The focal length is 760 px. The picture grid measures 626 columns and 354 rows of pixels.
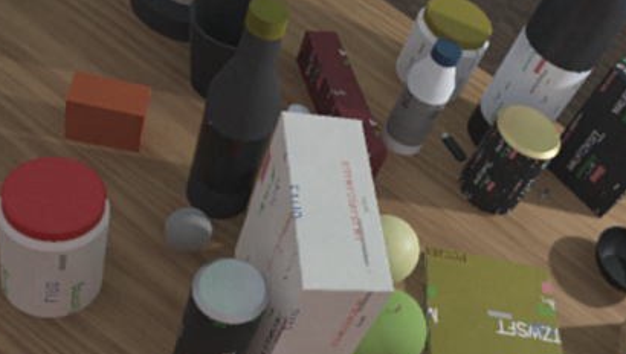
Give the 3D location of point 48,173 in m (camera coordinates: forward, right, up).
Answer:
(0.576, -0.185, 0.002)

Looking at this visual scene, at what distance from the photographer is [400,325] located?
0.630 m

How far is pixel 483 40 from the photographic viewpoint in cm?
86.1

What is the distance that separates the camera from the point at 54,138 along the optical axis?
74.9 centimetres

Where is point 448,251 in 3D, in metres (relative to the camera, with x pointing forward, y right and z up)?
(0.769, 0.139, -0.076)

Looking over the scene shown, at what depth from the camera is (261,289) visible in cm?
54.4

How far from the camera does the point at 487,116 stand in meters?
0.867

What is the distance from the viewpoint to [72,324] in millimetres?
639

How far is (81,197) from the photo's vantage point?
57.0cm

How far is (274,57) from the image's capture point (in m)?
0.606

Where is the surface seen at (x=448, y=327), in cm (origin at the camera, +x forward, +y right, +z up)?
(71.0, 12.9, -14.4)

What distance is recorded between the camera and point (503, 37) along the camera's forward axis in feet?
7.819
